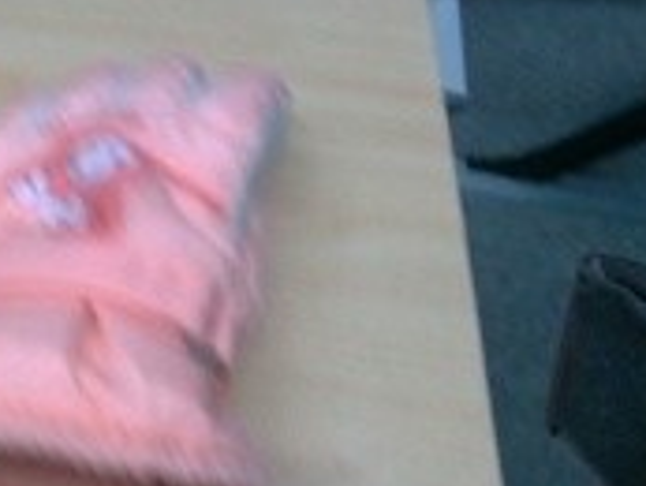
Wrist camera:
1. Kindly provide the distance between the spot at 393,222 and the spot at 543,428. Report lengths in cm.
about 76.3 cm
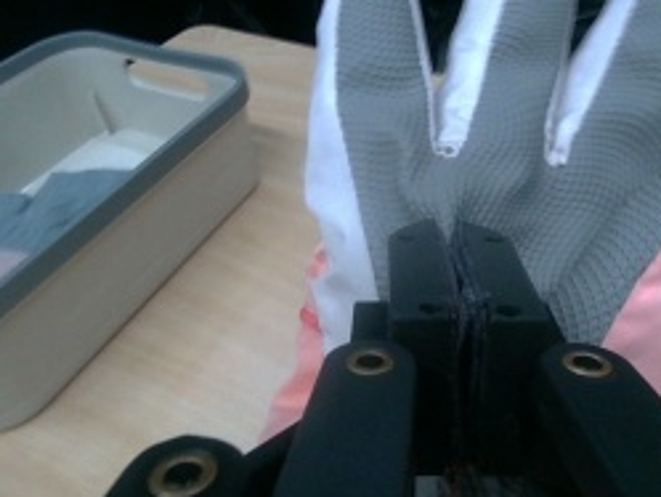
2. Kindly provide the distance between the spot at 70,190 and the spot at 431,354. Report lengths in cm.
about 40.8 cm
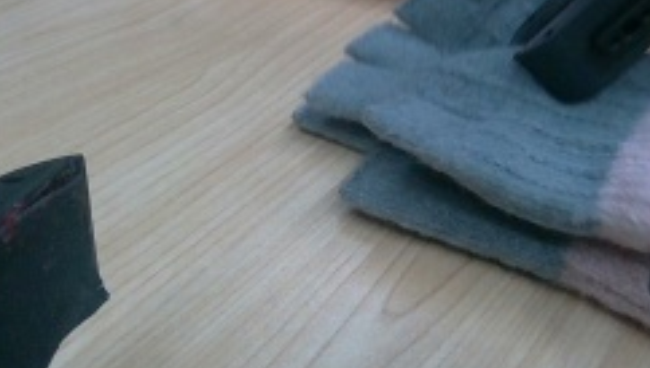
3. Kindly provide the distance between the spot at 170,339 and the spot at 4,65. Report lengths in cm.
about 17.6 cm
